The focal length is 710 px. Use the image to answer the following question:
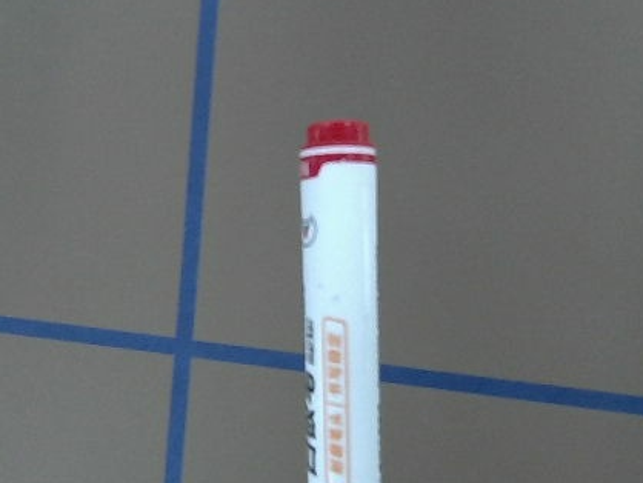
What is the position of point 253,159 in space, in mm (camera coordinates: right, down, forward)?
(-37, -44, 387)

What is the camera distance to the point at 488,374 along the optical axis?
378 mm

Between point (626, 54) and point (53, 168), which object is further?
point (53, 168)

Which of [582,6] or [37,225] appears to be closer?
[582,6]

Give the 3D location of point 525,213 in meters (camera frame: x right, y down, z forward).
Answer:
(0.105, -0.015, 0.374)

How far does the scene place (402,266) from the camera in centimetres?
38.1

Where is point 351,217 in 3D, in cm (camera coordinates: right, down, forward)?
(0.5, -0.4, 13.2)

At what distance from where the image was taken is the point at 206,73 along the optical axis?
38.7 cm

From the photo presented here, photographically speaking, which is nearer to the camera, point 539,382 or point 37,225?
point 539,382

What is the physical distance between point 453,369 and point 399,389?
0.100ft

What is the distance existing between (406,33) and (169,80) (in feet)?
0.42

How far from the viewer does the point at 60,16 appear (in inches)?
15.51

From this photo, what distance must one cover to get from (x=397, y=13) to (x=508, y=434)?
22.8 centimetres

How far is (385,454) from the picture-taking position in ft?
1.26

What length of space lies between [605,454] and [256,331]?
19.4cm

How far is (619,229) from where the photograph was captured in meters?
0.37

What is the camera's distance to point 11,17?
0.40 m

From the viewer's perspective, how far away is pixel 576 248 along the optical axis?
0.37 metres

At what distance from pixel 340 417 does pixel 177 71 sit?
29.7cm

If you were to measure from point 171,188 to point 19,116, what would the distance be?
9.7 centimetres

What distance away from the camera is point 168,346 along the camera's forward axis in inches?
15.54
